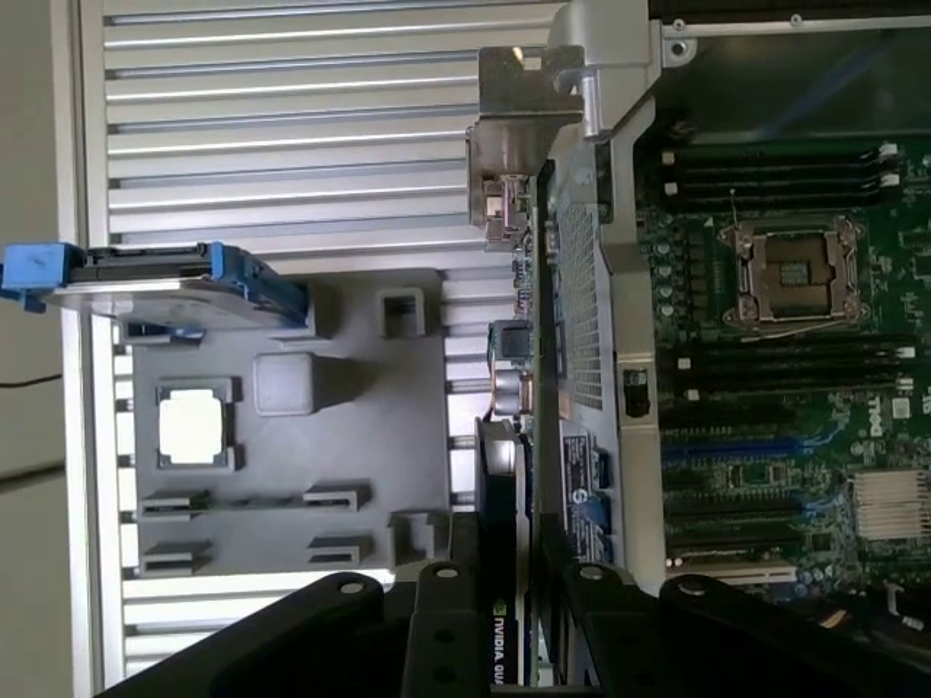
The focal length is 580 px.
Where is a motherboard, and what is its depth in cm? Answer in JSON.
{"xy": [787, 250], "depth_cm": 38.5}
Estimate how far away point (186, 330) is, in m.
0.386
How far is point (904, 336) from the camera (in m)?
0.387
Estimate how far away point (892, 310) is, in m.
0.388
